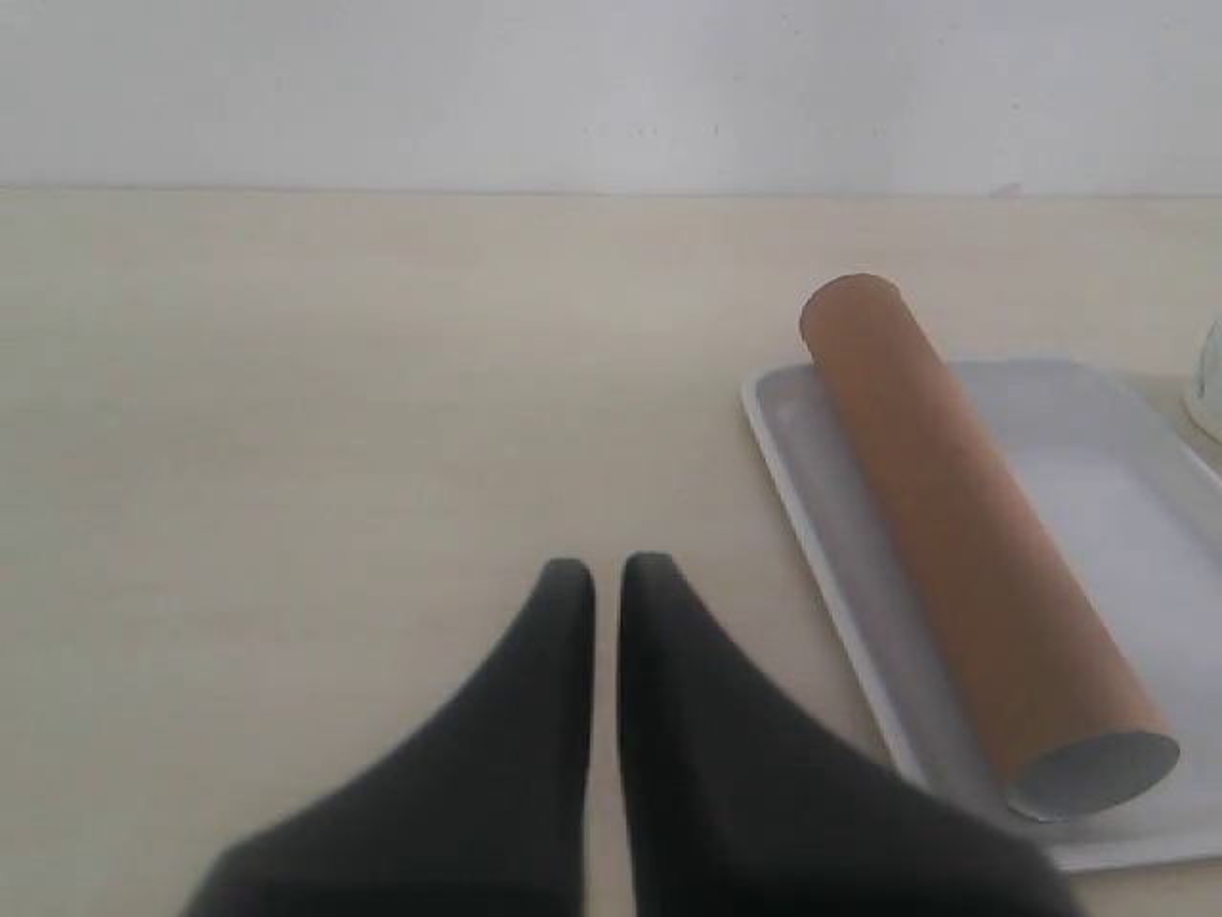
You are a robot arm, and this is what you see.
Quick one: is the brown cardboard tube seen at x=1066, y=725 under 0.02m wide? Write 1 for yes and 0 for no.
0
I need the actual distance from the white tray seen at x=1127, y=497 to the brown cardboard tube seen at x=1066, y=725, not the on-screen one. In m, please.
Taking depth into account, the white tray seen at x=1127, y=497 and the brown cardboard tube seen at x=1066, y=725 are 0.185m apart.
